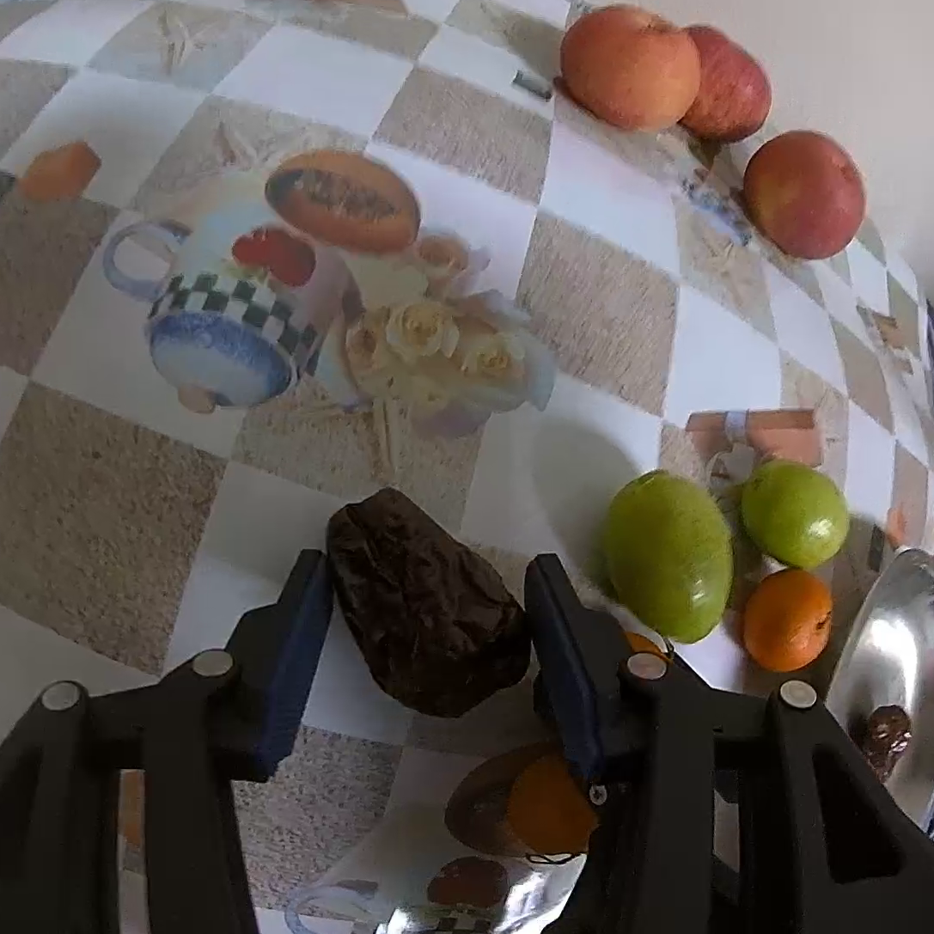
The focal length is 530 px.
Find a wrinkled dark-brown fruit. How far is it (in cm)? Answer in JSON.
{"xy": [439, 629], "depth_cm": 10.7}
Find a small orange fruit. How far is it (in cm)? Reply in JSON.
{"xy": [788, 617], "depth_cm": 14.6}
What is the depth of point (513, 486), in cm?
15.8
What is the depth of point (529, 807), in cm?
11.0
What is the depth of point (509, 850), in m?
0.123
